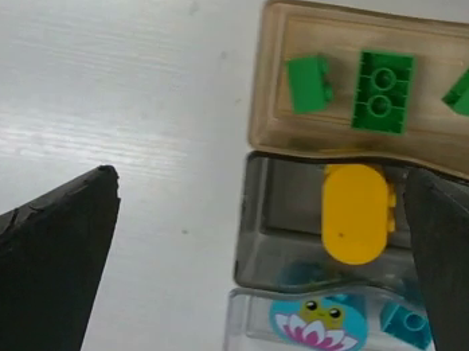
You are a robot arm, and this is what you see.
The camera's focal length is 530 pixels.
Would nudging the camera rightward bring the teal brick seen at column 409, row 326 closer to the middle of the view? Answer: yes
Assuming grippers parked at each side edge of the image and the closer one picks things up, will the left gripper pick up the yellow-orange oval brick seen at column 355, row 211? Answer: no
For a person standing where the camera is and facing the same way, which hand, right or left, is nearer to the yellow-orange oval brick seen at column 355, row 211? Answer: right
If this photo were flipped vertically, which side would the teal brick seen at column 409, row 326 be on, right or left? Answer: right
